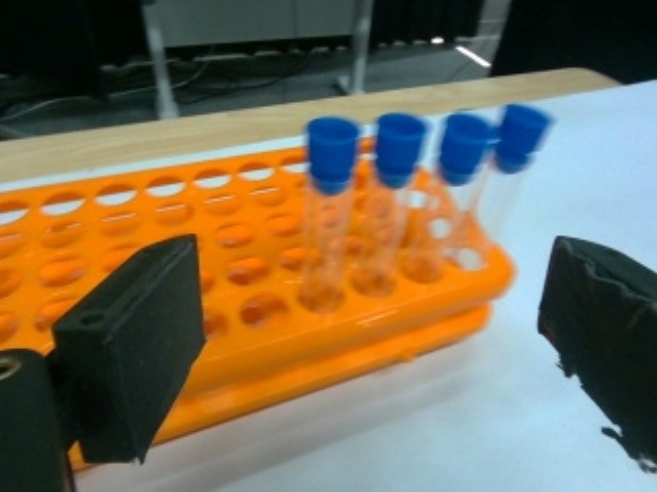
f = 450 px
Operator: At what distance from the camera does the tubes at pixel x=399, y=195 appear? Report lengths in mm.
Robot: 144 mm.
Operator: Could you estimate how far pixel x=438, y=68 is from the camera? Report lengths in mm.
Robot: 2174 mm.
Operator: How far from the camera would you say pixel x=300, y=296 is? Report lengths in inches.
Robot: 6.7 in.
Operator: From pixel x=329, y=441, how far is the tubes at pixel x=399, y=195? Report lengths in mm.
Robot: 103 mm.
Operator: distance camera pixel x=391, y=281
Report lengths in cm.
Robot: 17.5 cm.
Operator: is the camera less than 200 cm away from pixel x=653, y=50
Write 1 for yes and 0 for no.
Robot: 1
